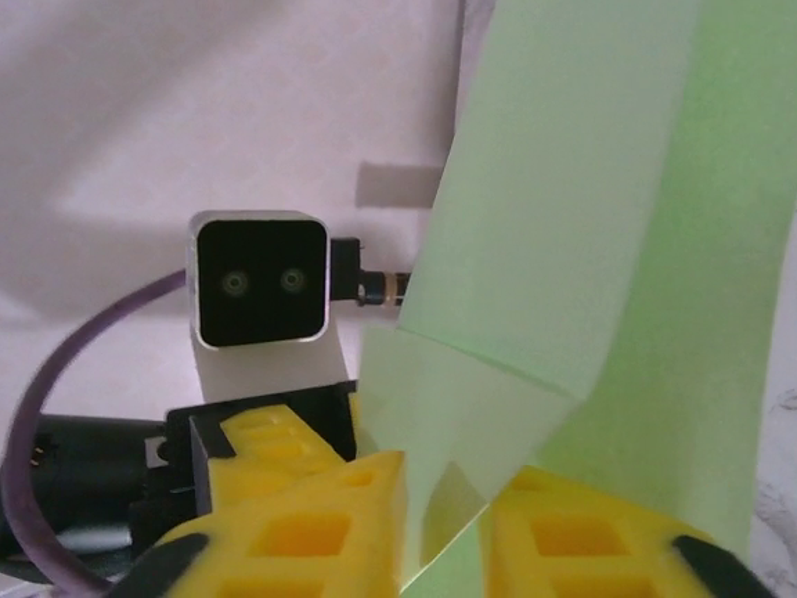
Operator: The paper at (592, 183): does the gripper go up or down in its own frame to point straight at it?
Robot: Up
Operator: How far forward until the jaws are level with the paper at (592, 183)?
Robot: 5.5 centimeters
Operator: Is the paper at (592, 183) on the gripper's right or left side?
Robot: Right
